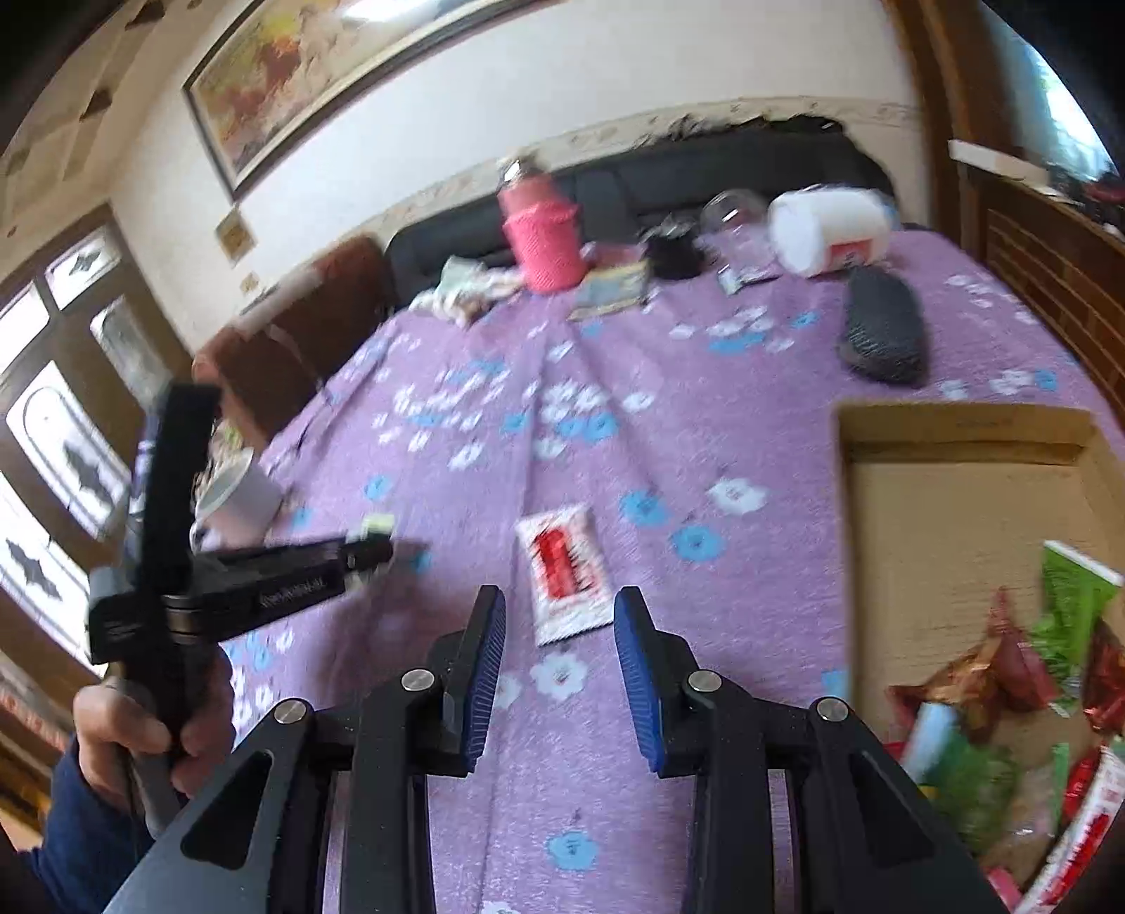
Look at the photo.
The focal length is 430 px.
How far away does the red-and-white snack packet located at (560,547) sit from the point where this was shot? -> 220 mm.
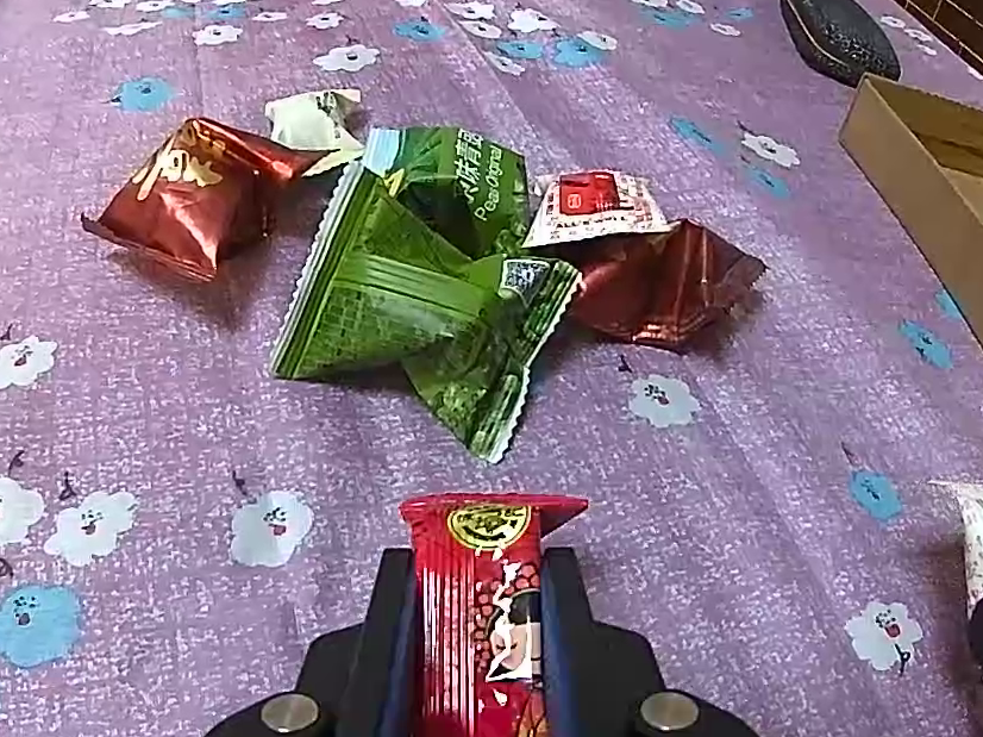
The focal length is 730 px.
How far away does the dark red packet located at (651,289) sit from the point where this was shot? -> 194 mm.
